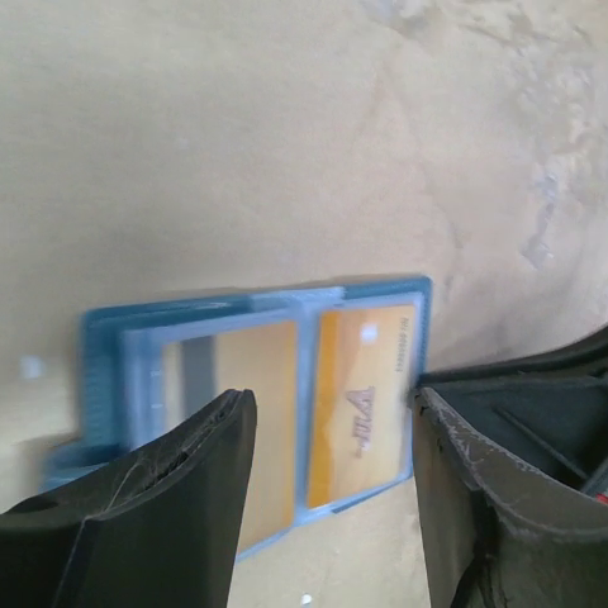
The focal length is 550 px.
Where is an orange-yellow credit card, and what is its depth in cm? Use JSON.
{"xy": [365, 373], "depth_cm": 23.4}
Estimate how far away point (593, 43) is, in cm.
33.2
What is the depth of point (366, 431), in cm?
24.2
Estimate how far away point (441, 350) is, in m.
0.28
